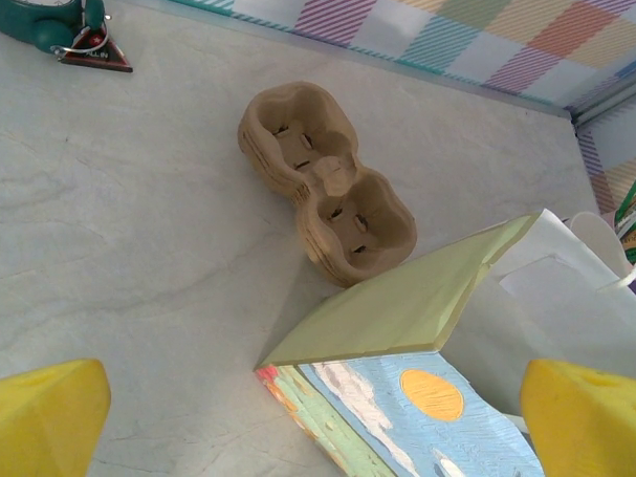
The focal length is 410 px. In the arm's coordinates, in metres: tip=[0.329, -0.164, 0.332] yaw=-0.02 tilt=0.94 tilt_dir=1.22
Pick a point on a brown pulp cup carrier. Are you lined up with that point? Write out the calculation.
Brown pulp cup carrier: pixel (298, 136)
Spot straight below the gripper: (164, 402)
Error right in the image ≈ 0.100 m
Error up in the image ≈ 0.269 m
Image right, in the arm's axes = (cos(yaw), sin(yaw)) = (cos(-0.02), sin(-0.02)) = (1.000, -0.020)
Image up, in the arm's axes = (-sin(yaw), cos(yaw)) = (0.020, 1.000)
Move = error right × image right + error up × image up = 0.100 × (1.000, -0.020) + 0.269 × (0.020, 1.000) = (0.105, 0.267) m
New position = tip + move = (0.329, -0.164) + (0.105, 0.267) = (0.434, 0.103) m
Length of the move = √(0.105² + 0.267²) = 0.287 m
Lined up (within 0.02 m)? 0.287 ≥ 0.02, so no
